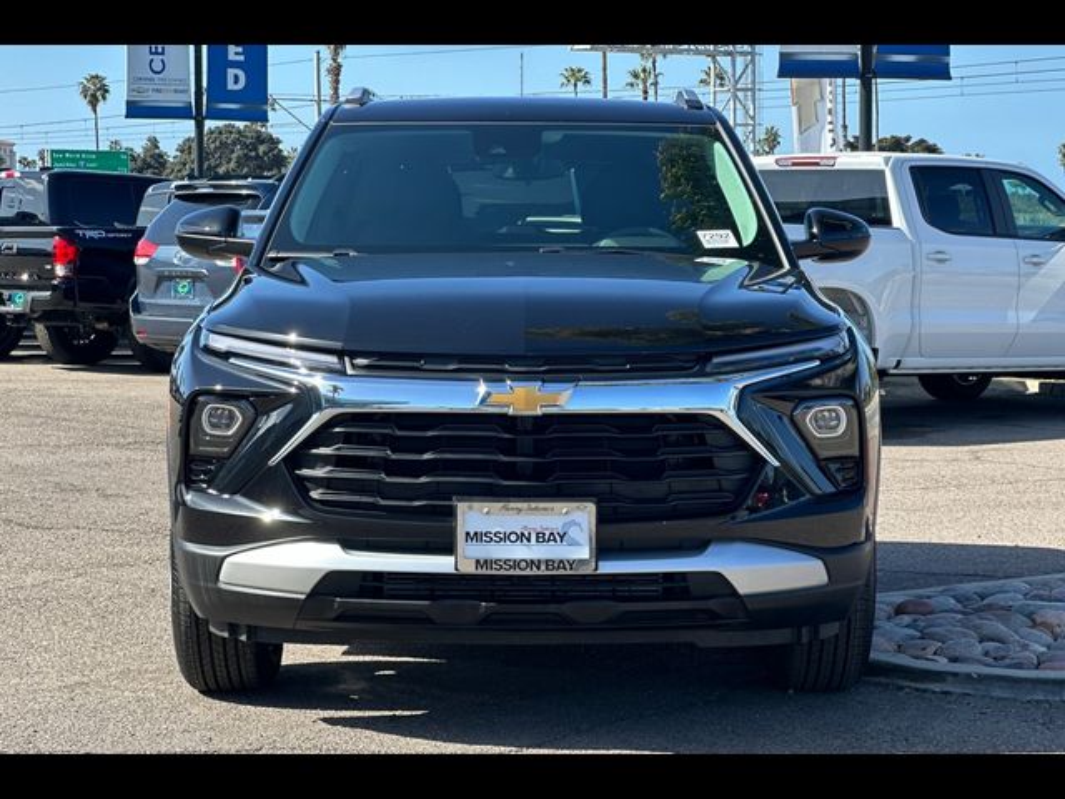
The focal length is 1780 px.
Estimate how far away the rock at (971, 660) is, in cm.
593.8
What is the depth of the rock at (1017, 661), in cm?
589.1
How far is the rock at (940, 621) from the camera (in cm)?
638.7
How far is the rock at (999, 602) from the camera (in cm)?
669.5
